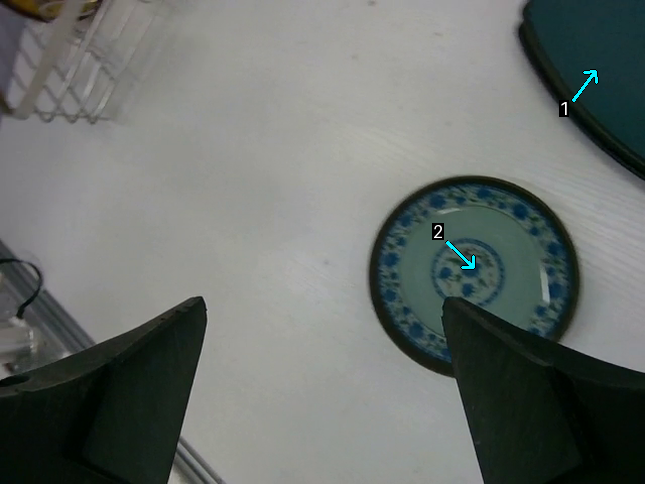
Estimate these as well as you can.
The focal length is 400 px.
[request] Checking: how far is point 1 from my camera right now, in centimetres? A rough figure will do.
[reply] 25 centimetres
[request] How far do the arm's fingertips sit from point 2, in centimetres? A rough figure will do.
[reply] 19 centimetres
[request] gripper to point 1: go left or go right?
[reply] right
